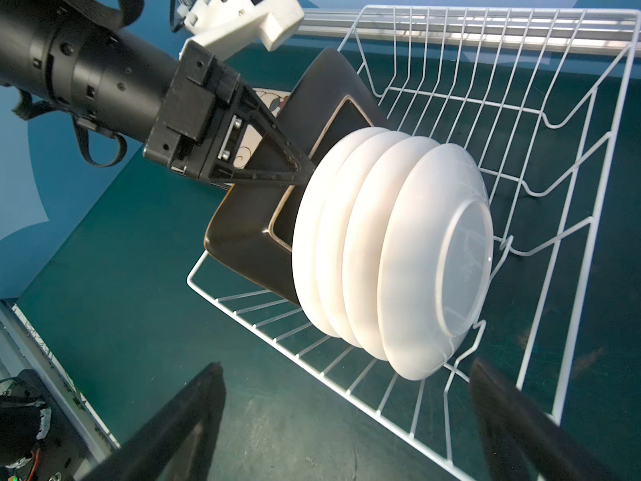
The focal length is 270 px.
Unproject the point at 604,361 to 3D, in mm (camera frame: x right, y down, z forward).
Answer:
(281, 112, 253)

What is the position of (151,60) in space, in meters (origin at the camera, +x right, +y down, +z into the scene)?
(-0.096, -0.096, 0.154)

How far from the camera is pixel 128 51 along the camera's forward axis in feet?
0.492

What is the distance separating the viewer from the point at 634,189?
287 millimetres

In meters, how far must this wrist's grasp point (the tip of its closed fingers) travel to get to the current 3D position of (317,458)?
0.282

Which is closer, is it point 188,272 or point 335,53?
point 335,53

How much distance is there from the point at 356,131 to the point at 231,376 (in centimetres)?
33.3

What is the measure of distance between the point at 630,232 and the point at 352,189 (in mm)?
335

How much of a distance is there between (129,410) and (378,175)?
462 mm

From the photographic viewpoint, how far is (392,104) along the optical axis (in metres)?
0.437

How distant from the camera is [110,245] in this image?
555 mm

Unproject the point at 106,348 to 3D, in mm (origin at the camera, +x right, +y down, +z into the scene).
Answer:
(-336, 158, 469)

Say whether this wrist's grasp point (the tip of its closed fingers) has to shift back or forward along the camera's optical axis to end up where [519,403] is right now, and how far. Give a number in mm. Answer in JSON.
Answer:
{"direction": "back", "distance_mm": 27}

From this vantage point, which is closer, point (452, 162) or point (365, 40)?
point (452, 162)

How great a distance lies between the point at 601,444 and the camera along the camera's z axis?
0.237 metres

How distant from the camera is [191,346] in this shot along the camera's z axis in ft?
1.372

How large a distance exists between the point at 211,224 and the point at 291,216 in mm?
58

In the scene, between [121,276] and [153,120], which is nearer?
[153,120]

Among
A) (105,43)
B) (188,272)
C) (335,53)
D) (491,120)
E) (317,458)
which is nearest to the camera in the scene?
(105,43)

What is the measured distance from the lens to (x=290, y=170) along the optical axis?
0.684 feet

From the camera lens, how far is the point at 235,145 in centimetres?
17.7

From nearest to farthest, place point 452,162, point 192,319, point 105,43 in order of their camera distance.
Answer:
point 105,43, point 452,162, point 192,319

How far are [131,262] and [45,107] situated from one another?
1.311 feet

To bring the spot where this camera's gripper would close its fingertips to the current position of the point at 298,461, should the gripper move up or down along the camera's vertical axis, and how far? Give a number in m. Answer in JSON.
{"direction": "down", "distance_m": 0.186}

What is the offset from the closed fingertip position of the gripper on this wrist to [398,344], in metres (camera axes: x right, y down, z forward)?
(0.051, 0.026, 0.100)

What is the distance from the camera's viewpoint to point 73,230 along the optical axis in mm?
647

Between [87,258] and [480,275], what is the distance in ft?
2.224
